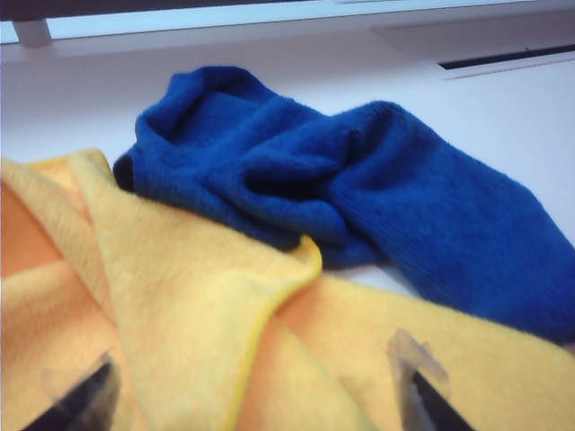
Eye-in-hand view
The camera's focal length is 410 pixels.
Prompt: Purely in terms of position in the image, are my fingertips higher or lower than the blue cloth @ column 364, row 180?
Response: The fingertips are lower in the image.

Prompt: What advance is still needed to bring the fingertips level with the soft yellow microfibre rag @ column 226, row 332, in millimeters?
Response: It's 35 mm.

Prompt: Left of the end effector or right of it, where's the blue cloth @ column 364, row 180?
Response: From what I can see, right.

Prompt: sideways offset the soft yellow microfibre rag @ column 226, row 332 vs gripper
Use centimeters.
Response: 1.4 cm left, more or less.

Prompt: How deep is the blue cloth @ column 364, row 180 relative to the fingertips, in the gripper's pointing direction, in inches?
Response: 4.7 in or so.

